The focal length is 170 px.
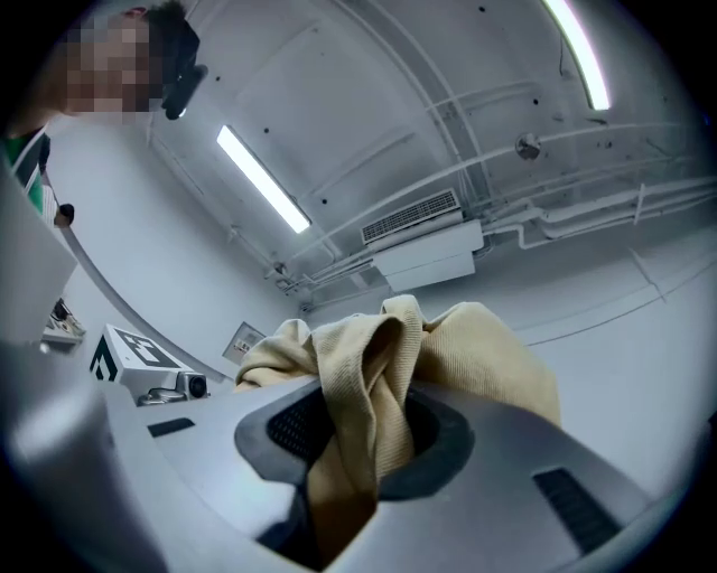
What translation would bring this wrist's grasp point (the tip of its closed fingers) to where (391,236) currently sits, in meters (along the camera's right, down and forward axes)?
(0.304, -0.521, 1.311)

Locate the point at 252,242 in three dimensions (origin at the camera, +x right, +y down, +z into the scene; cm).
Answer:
(-139.9, -64.5, 200.8)

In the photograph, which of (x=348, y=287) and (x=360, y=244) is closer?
(x=360, y=244)

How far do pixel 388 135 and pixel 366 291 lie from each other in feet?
5.797

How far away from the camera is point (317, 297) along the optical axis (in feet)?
9.002

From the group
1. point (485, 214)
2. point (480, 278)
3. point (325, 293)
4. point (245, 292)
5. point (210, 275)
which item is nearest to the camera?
point (485, 214)

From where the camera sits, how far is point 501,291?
4.173ft

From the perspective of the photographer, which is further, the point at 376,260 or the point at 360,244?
the point at 360,244

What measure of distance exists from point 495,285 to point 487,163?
117.2cm

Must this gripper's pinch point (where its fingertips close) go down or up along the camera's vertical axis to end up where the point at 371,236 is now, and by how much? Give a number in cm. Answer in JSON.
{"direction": "up", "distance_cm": 53.6}

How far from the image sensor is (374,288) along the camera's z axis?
219.5 centimetres

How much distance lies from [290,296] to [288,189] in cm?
169.0

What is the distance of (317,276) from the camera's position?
7.598ft

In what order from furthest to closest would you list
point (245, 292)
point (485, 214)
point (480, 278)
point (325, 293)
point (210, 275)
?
1. point (325, 293)
2. point (245, 292)
3. point (210, 275)
4. point (480, 278)
5. point (485, 214)

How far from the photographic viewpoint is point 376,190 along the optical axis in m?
1.626

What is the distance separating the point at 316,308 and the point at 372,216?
1783 millimetres

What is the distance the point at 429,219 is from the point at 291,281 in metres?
2.053

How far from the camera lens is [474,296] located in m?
1.425

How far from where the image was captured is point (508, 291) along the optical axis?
1.228 m

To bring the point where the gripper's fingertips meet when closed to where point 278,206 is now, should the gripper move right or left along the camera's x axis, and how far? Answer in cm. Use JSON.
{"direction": "left", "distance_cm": 69.4}

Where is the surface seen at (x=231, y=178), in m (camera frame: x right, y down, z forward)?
(-1.612, -1.436, 1.631)

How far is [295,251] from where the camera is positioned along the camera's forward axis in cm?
230.8

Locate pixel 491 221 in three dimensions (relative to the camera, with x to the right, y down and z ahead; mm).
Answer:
(1082, -563, 1102)

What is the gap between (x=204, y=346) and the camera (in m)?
1.602

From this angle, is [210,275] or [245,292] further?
[245,292]

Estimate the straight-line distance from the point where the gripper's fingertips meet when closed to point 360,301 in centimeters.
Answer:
224.4

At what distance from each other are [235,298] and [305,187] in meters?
1.728
